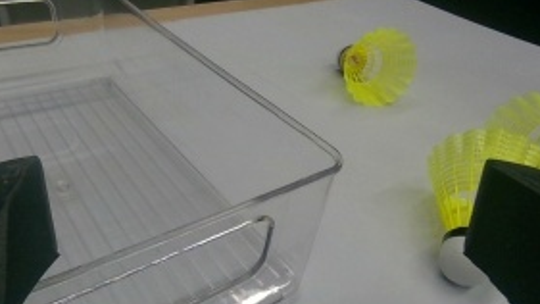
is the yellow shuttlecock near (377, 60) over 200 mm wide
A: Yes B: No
B
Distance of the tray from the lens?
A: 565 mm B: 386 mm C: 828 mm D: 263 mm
D
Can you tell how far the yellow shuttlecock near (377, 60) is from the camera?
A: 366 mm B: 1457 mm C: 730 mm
A
